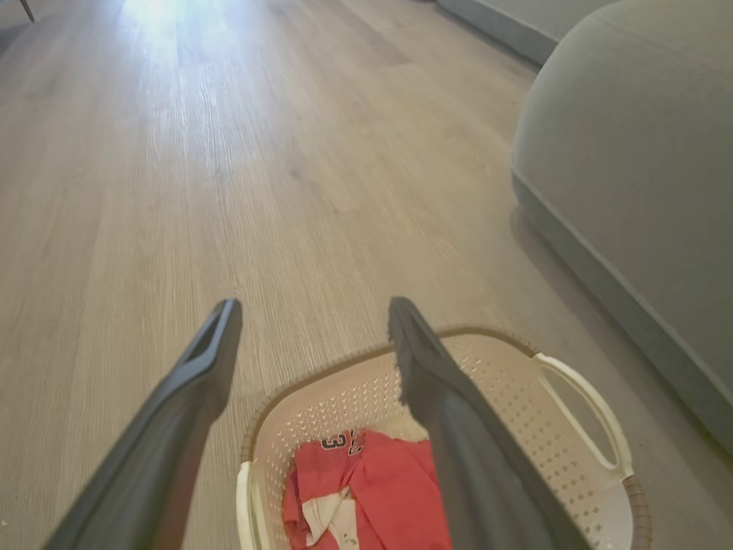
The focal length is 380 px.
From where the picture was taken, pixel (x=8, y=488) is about 41.6 cm away.
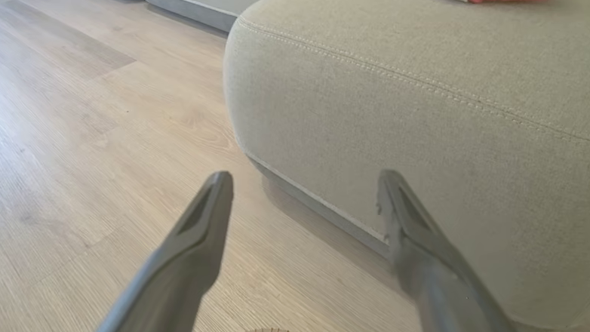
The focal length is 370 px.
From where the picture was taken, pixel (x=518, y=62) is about 32.1 cm away.
